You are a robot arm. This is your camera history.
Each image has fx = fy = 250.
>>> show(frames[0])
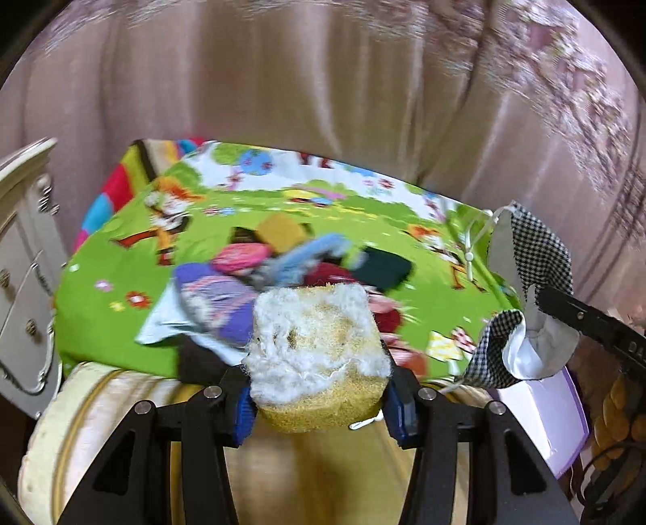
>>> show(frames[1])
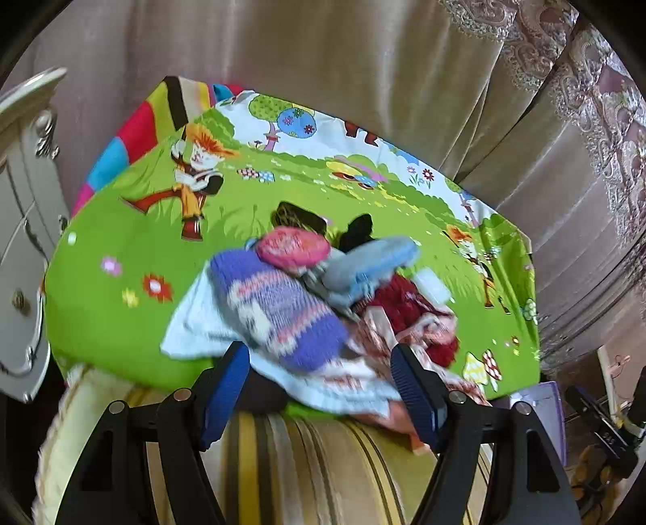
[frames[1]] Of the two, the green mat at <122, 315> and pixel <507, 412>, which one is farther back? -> the green mat at <122, 315>
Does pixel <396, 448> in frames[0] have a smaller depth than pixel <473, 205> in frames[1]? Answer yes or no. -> yes
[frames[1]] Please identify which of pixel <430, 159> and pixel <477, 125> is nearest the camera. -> pixel <477, 125>
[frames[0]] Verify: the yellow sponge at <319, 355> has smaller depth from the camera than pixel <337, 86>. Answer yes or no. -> yes
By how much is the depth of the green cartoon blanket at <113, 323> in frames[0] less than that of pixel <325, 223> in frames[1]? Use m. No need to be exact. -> 0.11 m
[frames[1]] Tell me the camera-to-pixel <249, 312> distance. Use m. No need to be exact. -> roughly 0.18 m
